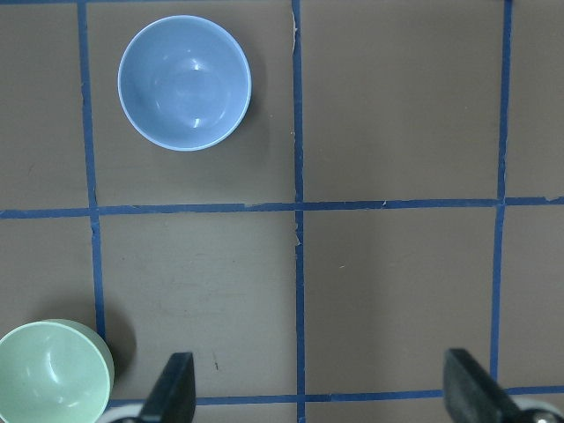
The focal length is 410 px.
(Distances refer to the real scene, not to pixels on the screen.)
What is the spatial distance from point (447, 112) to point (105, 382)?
504mm

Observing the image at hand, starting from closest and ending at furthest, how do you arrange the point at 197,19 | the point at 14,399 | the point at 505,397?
the point at 505,397
the point at 197,19
the point at 14,399

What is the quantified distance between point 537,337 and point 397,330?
177mm

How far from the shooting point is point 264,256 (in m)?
0.489

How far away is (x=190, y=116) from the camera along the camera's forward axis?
0.464 metres

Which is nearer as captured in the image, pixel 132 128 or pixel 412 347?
pixel 132 128

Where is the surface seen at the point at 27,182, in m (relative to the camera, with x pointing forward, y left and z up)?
(0.475, 0.299, 0.035)

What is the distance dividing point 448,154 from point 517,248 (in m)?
0.144

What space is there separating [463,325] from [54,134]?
53.8 cm

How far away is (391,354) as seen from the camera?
0.505 m

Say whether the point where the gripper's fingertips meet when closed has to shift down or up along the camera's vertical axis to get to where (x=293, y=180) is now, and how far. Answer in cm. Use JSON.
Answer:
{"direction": "up", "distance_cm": 9.6}

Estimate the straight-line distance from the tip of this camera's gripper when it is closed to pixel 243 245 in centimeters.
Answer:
33.3

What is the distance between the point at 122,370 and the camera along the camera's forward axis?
1.638 feet

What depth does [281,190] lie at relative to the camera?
482mm

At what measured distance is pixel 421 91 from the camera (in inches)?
18.65

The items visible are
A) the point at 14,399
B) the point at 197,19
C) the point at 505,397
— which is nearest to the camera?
the point at 505,397

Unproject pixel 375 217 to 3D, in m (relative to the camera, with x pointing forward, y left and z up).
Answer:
(0.487, -0.109, -0.005)

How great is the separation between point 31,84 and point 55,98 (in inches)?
1.21

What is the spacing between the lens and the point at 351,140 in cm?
47.8

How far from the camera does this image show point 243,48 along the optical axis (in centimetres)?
46.5

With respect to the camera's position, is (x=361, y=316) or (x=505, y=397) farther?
(x=361, y=316)

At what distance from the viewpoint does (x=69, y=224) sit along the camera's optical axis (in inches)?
18.92

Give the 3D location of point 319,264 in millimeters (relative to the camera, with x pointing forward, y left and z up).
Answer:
(492, -42, -62)

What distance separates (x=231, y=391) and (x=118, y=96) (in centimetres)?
37.7

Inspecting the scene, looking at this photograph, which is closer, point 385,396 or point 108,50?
point 108,50

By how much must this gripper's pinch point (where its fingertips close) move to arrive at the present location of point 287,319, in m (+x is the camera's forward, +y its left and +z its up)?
(0.337, 0.008, -0.072)

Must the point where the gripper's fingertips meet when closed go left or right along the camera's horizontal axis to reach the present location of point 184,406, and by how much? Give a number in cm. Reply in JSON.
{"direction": "left", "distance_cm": 4.5}
